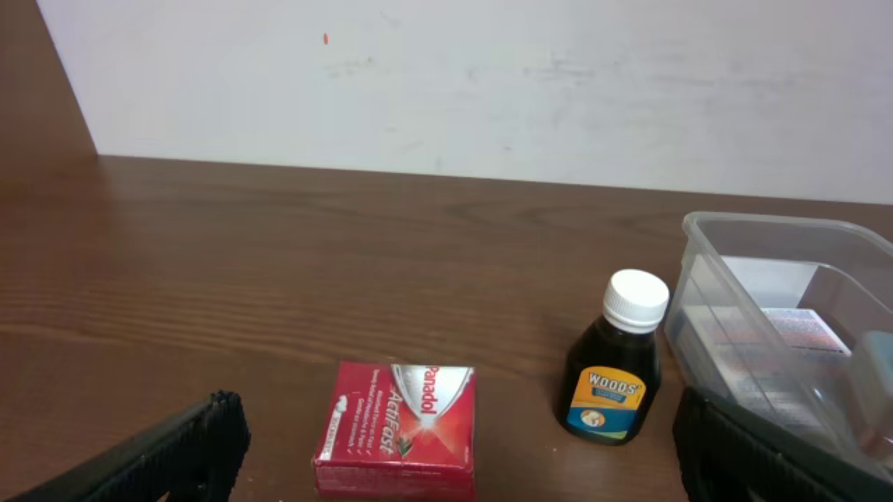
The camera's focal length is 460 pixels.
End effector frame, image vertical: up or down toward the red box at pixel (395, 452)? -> Camera frame says down.
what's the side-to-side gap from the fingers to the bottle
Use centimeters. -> Should be 8.9 centimetres to the right.
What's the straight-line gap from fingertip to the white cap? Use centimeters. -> It measures 16.5 centimetres.
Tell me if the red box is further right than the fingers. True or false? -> false
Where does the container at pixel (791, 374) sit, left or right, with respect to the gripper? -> Right!
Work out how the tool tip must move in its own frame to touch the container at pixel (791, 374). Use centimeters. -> Go 18.2 centimetres to the right, 9.1 centimetres down and 11.5 centimetres forward.
